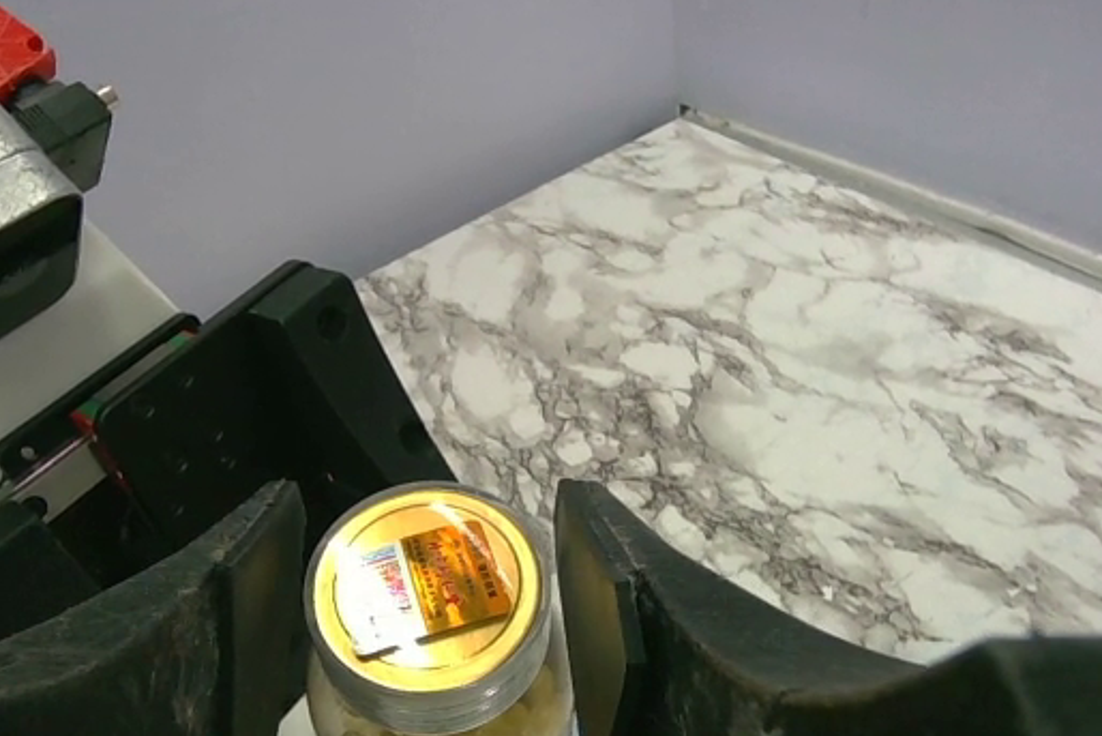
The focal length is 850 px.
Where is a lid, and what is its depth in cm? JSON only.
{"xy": [427, 582], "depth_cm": 13.3}
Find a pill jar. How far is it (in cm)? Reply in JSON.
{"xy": [436, 687], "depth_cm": 12.2}
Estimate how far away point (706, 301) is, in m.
0.621
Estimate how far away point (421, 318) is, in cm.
67.7
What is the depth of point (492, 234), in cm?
74.5
